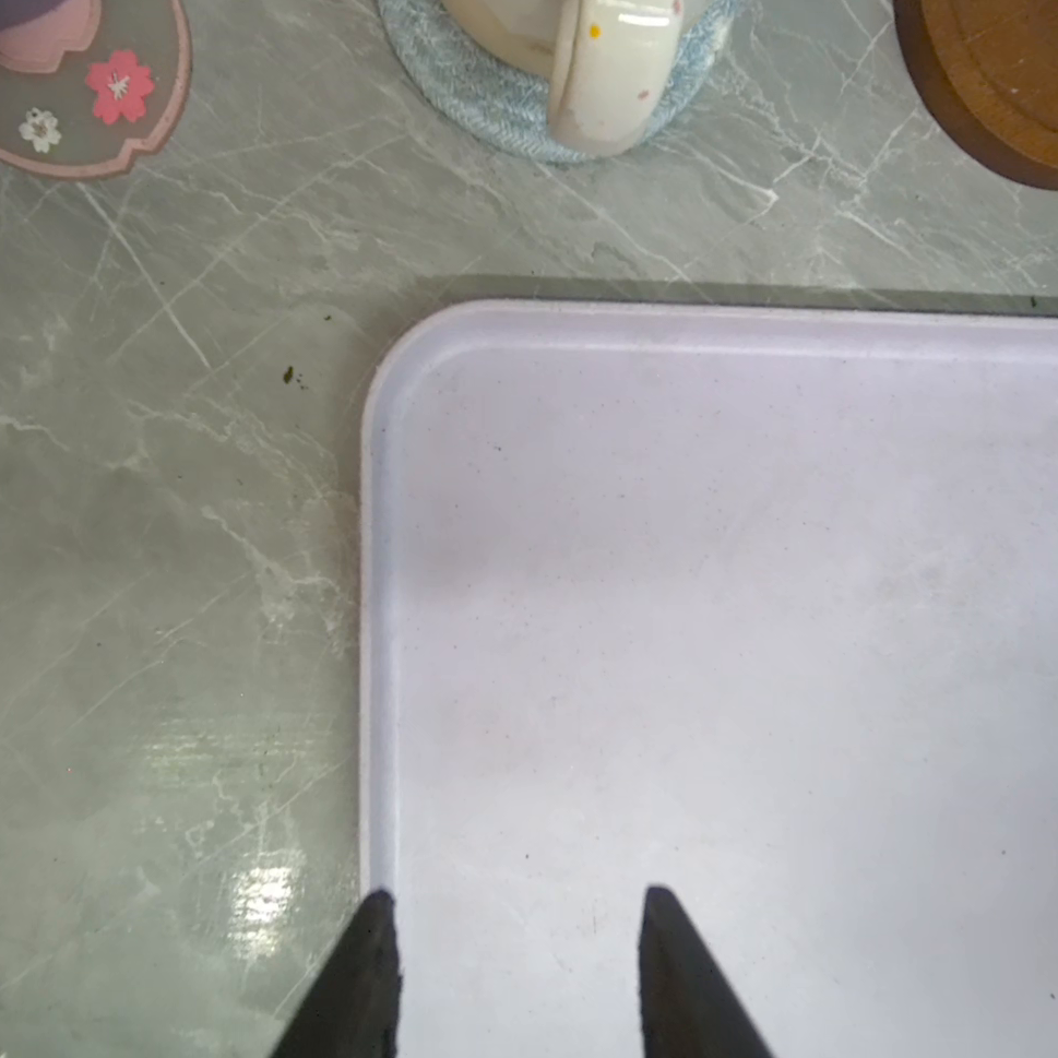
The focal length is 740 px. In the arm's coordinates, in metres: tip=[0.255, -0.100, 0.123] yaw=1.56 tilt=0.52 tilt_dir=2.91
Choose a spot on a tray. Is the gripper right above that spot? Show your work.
Tray: at (1037, 651)
Where the gripper would land: (463, 731)
Offset right in the image: about 0.175 m
Offset up in the image: about 0.018 m
Image right, in the arm's axes = (cos(yaw), sin(yaw)) = (cos(1.56), sin(1.56)) = (0.011, 1.000)
Image up, in the arm's axes = (-sin(yaw), cos(yaw)) = (-1.000, 0.011)
Move = offset right * image right + offset up * image up = 0.175 * (0.011, 1.000) + 0.018 * (-1.000, 0.011) = (-0.016, 0.175) m
New position = tip + move = (0.255, -0.100) + (-0.016, 0.175) = (0.239, 0.075) m
Length of the move = sqrt((-0.016)^2 + 0.175^2) = 0.176 m
Lined up (within 0.02 m)? 0.176 >= 0.02, so no
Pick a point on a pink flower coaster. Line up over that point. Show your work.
Pink flower coaster: at (69, 92)
Where the gripper would land: (463, 731)
Offset right in the image: about -0.105 m
Offset up in the image: about 0.160 m
Image right, in the arm's axes = (cos(yaw), sin(yaw)) = (cos(1.56), sin(1.56)) = (0.011, 1.000)
Image up, in the arm's axes = (-sin(yaw), cos(yaw)) = (-1.000, 0.011)
Move = offset right * image right + offset up * image up = -0.105 * (0.011, 1.000) + 0.160 * (-1.000, 0.011) = (-0.161, -0.103) m
New position = tip + move = (0.255, -0.100) + (-0.161, -0.103) = (0.094, -0.203) m
Length of the move = sqrt((-0.161)^2 + (-0.103)^2) = 0.191 m
Already lined up (within 0.02 m)? 0.191 >= 0.02, so no
